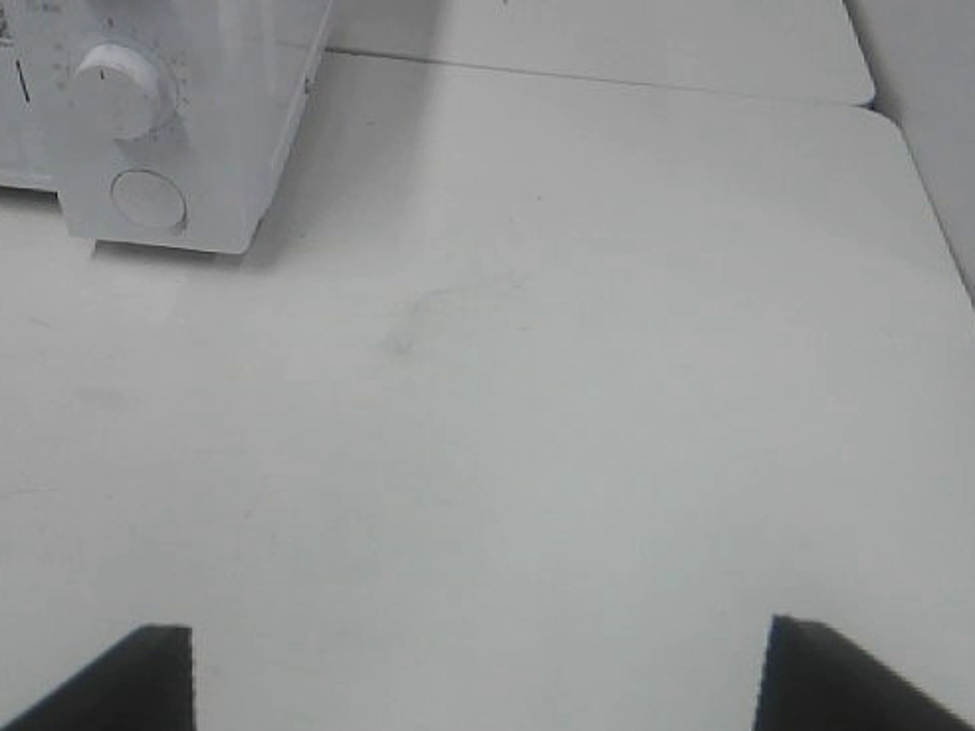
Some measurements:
Up-down offset from the TCP line to the microwave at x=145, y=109, per the wrist camera? 0.051m up
left or right for the microwave Left
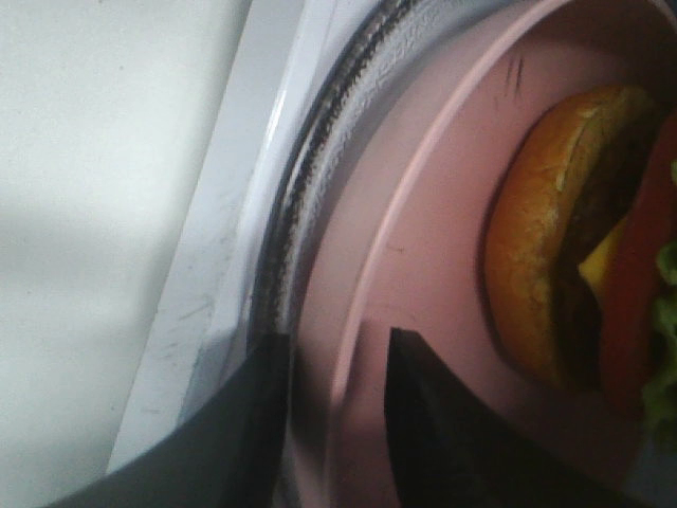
Up-down offset from the TCP line to the burger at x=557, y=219, per the wrist camera? 0.022m up
left or right for the pink plate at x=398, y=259 Right
